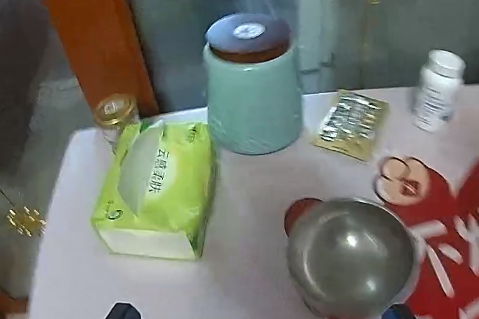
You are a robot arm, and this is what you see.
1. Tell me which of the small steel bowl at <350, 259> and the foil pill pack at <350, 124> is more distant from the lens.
The foil pill pack, it's more distant.
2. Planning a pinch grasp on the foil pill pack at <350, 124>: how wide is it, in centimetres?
Best guess: 7.2 cm.
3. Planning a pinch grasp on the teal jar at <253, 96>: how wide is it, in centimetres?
I'd estimate 10.0 cm.
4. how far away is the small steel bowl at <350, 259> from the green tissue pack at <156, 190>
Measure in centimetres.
Roughly 19.2 cm.
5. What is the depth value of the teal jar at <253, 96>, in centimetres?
About 38.4 cm.
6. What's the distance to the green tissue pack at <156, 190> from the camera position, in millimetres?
It's 361 mm away.
